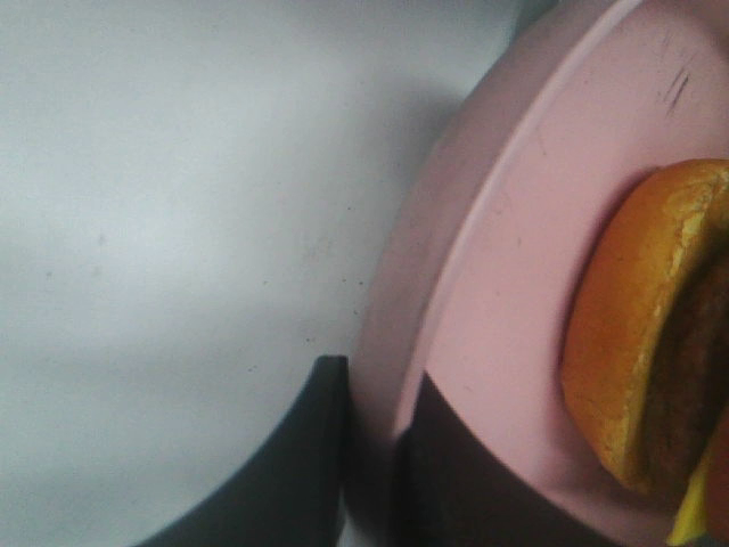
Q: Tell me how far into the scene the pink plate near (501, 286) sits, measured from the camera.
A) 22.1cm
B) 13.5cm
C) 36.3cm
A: B
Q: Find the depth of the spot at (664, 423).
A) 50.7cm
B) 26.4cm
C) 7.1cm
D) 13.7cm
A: D
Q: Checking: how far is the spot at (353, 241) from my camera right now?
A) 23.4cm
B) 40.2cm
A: A
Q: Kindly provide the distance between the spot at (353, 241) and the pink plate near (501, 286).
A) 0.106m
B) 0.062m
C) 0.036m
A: A
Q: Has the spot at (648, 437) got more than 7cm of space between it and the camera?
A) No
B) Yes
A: B
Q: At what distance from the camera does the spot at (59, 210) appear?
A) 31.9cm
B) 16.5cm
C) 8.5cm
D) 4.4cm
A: B
